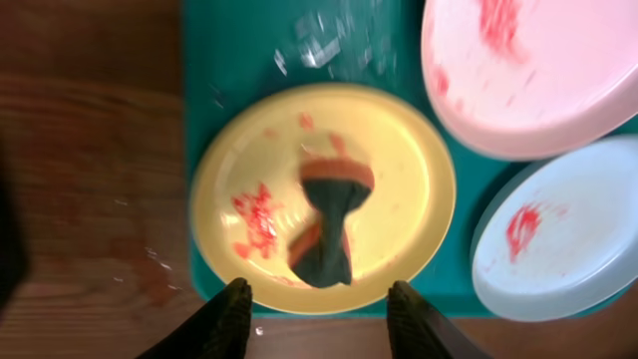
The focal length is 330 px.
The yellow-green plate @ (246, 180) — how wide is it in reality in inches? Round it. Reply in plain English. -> Looks like 7 in.
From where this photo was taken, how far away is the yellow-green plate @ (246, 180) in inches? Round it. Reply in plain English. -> It's roughly 9 in from the lens.
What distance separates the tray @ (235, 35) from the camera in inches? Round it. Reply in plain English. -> About 8 in from the camera.
